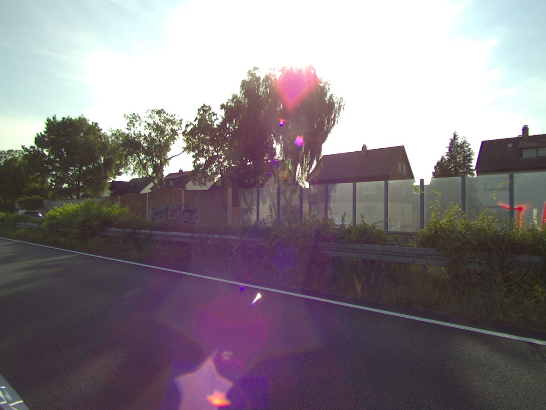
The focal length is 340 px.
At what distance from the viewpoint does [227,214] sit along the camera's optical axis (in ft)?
88.3

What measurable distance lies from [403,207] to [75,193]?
2062 inches

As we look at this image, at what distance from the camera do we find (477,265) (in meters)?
5.79

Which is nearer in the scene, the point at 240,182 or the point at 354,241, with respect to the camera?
the point at 354,241

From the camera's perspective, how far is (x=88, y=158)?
51.2m

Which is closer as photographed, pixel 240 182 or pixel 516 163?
pixel 240 182

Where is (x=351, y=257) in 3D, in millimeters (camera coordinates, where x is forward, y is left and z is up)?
(7106, -1624, -1060)

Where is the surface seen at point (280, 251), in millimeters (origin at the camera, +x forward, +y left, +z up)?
(8169, -174, -1095)

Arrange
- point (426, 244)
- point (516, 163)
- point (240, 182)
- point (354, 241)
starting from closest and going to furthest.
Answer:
point (426, 244) → point (354, 241) → point (240, 182) → point (516, 163)

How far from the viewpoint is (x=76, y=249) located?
1315cm

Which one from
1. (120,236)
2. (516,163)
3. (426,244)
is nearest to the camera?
(426,244)

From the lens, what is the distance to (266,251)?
8315 mm

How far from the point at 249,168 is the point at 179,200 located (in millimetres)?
7101

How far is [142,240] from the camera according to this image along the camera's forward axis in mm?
12040

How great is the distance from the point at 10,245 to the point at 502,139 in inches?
1735

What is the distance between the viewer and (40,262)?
9593 millimetres

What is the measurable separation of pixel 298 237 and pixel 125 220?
8266 millimetres

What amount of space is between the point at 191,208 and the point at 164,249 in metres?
19.4

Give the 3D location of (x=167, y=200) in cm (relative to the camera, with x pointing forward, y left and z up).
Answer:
(3208, 1005, 39)

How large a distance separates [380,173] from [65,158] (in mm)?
45267

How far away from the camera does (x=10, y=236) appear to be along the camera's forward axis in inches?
772

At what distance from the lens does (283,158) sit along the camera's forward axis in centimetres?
2900

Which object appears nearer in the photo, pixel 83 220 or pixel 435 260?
pixel 435 260
